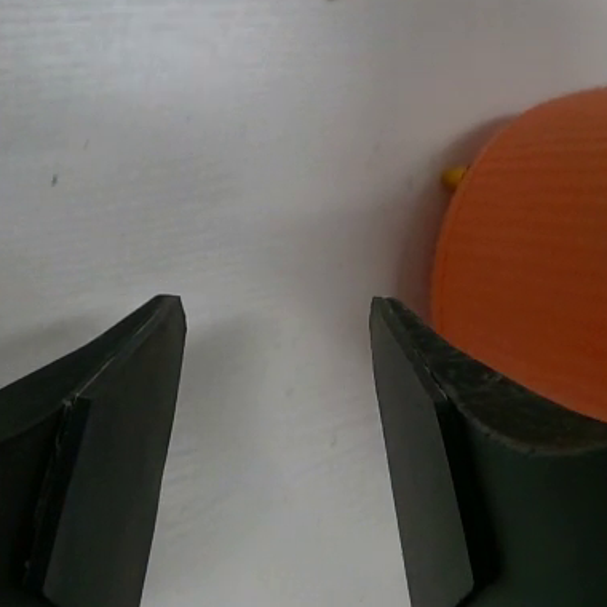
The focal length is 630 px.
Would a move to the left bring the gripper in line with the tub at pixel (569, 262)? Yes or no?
no
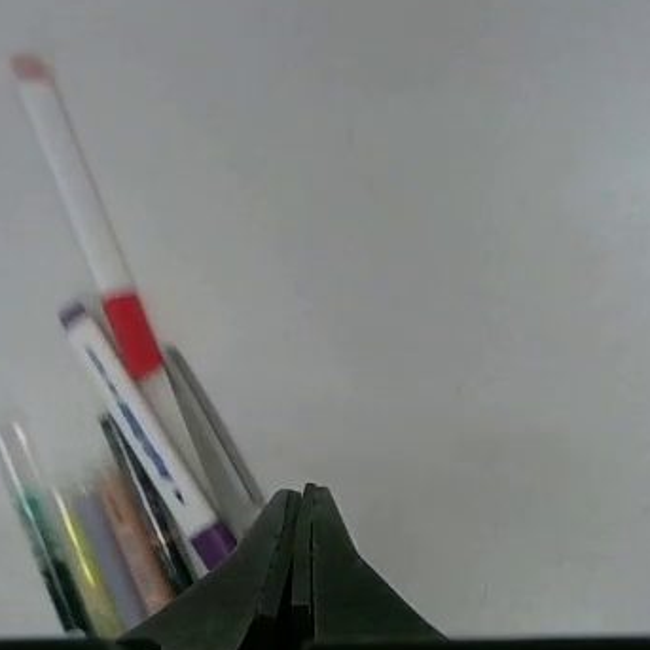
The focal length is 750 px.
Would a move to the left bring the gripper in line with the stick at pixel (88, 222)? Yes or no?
yes
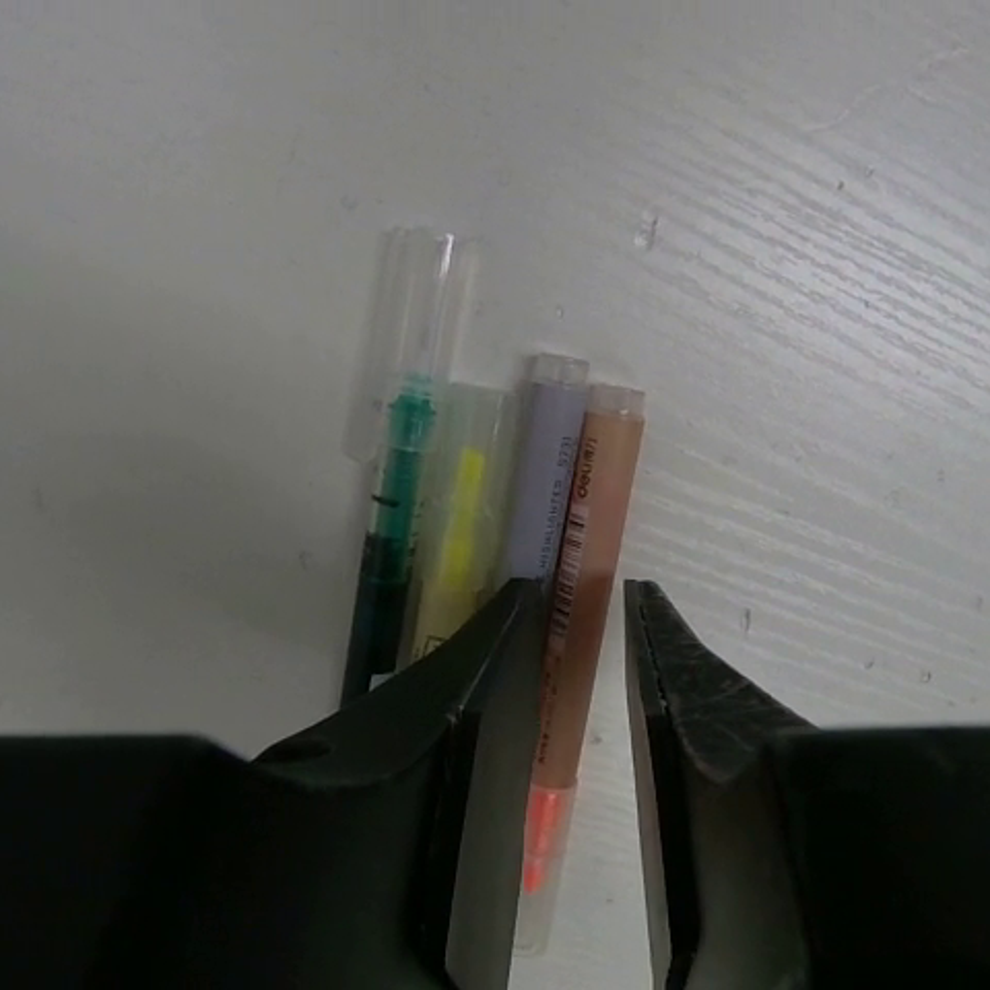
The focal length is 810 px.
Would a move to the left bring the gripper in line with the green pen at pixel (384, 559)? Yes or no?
yes
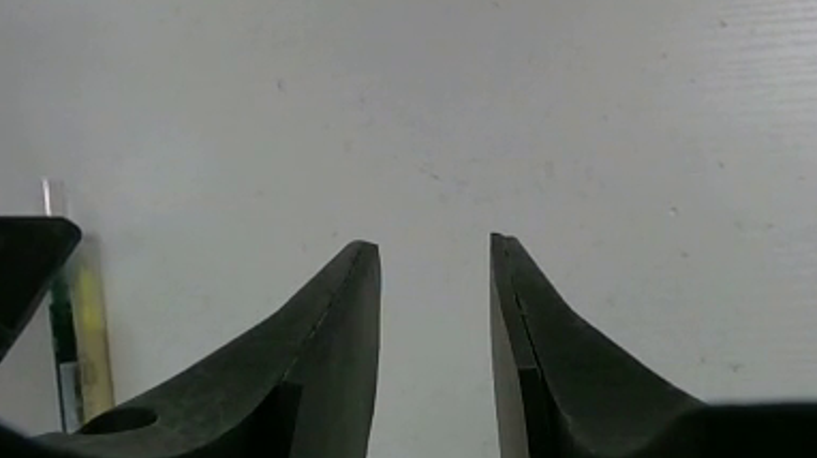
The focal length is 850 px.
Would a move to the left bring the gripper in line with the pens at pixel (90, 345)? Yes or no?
yes
